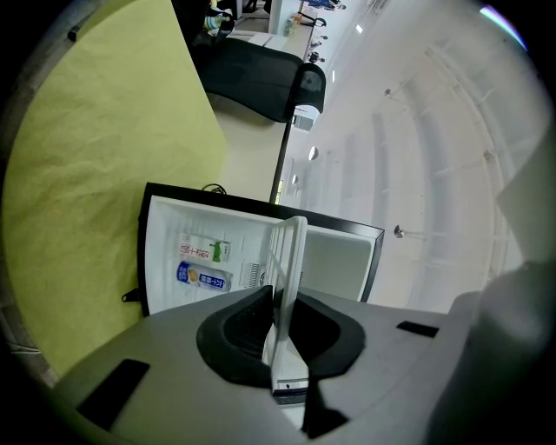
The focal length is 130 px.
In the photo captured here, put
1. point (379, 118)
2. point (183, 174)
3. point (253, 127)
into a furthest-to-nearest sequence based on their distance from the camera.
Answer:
1. point (379, 118)
2. point (253, 127)
3. point (183, 174)

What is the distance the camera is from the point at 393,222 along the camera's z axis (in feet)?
6.614

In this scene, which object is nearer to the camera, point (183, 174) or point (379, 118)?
point (183, 174)

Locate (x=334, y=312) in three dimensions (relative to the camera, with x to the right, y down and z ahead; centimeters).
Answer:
(3.1, 5.2, 6.2)

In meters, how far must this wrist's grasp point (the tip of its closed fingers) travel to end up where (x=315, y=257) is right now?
0.316

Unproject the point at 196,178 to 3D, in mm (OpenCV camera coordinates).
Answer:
(-266, -138, 374)

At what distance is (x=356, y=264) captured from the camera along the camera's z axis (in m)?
0.245

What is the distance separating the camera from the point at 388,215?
7.110 ft

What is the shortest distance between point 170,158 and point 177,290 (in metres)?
0.318

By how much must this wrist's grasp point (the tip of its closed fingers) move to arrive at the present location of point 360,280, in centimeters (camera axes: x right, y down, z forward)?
(15.6, 6.5, 11.5)

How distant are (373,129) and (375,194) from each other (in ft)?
5.498

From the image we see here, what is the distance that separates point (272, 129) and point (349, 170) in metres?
3.217

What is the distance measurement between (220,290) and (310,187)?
421.1 centimetres

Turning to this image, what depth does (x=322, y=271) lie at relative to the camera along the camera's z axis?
0.351m

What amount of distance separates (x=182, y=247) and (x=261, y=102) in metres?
0.629

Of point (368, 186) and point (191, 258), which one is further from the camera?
point (368, 186)

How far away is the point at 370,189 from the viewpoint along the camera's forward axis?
2.619 metres

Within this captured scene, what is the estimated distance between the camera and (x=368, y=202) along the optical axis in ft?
8.835

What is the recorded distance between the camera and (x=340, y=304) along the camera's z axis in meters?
0.070

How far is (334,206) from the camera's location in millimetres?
3437

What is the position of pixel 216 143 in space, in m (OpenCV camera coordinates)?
(-0.243, -0.302, 0.442)

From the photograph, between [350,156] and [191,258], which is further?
[350,156]

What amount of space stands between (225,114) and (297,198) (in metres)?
3.816

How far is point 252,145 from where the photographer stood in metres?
0.579

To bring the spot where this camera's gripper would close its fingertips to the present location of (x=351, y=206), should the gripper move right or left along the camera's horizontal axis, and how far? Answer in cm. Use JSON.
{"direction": "right", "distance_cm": 182.8}

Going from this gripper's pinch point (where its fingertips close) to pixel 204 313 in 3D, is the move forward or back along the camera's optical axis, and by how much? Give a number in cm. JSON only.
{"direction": "back", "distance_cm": 5.2}

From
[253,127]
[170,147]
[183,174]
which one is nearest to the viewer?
[170,147]
